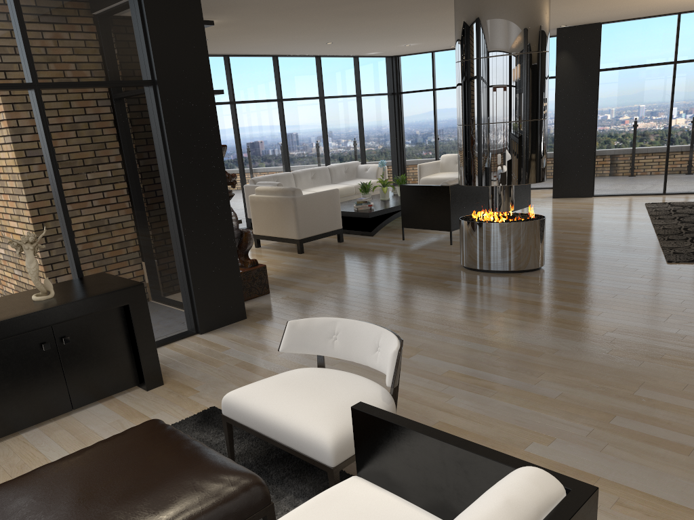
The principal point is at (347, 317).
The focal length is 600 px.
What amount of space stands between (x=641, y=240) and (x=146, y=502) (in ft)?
21.9

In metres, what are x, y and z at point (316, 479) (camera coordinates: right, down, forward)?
(-0.15, 0.79, 2.89)

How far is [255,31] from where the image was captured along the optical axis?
728 centimetres

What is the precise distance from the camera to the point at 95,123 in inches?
170

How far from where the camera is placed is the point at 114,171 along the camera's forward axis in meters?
4.47

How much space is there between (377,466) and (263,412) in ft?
2.91

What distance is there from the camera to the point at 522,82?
553 cm

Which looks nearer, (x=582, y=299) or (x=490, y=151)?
(x=582, y=299)

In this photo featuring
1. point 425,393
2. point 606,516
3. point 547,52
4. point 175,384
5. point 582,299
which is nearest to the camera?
point 606,516

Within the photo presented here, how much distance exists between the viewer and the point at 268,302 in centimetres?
587

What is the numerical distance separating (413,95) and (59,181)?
9.37 m

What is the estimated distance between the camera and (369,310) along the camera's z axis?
5.38 metres

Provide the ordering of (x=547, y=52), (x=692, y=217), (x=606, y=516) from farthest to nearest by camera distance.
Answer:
(x=692, y=217) > (x=547, y=52) > (x=606, y=516)

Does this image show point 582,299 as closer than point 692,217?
Yes

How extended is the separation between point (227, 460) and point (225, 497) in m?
0.22

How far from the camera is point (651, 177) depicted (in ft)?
32.6

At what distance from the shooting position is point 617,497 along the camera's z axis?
2599 mm

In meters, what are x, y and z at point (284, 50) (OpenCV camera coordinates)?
(-0.99, -4.22, 9.45)

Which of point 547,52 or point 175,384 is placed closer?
point 175,384

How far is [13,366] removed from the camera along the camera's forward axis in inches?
139

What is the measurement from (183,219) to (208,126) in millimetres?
787

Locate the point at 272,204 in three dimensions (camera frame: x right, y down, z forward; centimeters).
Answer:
(-99, -150, 799)

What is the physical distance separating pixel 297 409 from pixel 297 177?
323 inches
